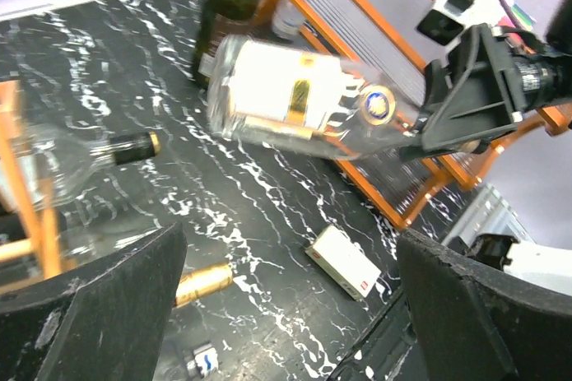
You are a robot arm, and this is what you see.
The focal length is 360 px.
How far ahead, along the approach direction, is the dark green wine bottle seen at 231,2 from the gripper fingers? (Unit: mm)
397 millimetres forward.
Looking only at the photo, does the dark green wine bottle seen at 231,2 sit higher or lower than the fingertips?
The dark green wine bottle seen at 231,2 is higher in the photo.
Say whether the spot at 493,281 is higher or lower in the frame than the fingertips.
In the frame, the spot at 493,281 appears lower than the fingertips.
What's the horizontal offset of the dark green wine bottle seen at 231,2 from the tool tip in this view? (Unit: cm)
Approximately 7.9 centimetres left.
